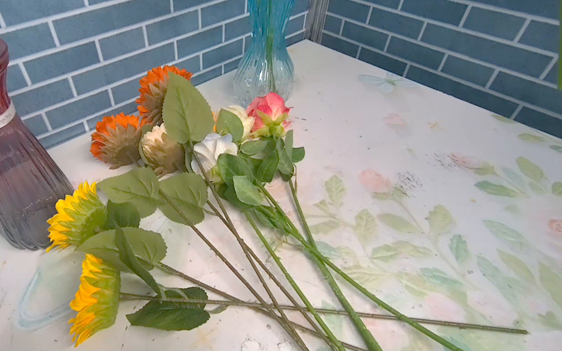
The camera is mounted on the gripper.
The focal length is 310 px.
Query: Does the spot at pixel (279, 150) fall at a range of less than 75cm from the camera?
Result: Yes.
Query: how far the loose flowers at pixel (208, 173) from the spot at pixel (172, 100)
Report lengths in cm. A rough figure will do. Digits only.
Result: 11
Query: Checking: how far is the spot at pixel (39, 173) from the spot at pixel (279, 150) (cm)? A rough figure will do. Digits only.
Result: 31
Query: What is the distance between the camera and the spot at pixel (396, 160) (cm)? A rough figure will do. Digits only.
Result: 54
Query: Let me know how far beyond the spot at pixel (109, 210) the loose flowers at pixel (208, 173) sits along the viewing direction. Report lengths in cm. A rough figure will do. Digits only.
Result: 7
